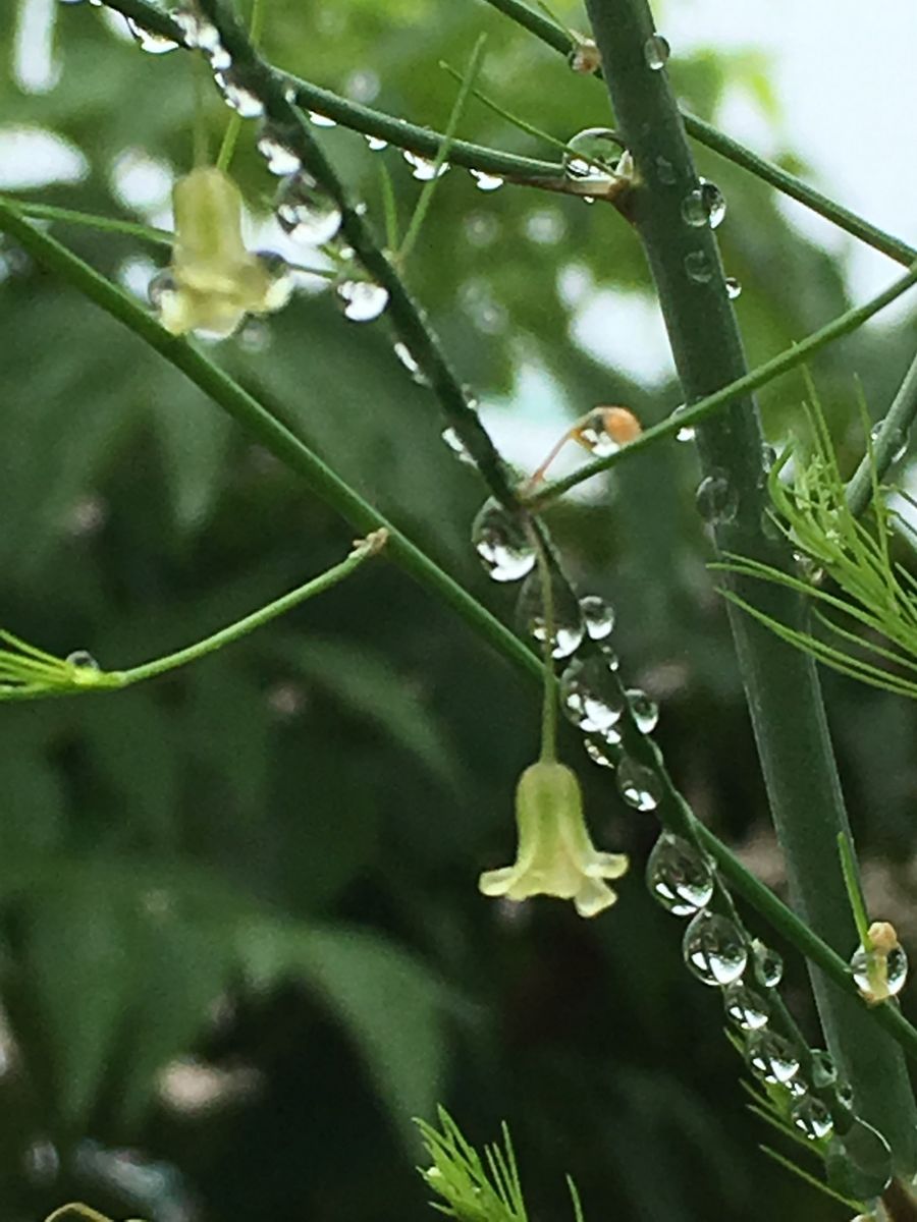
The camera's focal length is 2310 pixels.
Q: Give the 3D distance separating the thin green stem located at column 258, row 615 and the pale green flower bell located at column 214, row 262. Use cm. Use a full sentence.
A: The segment joining the thin green stem located at column 258, row 615 and the pale green flower bell located at column 214, row 262 has a length of 1.3 cm.
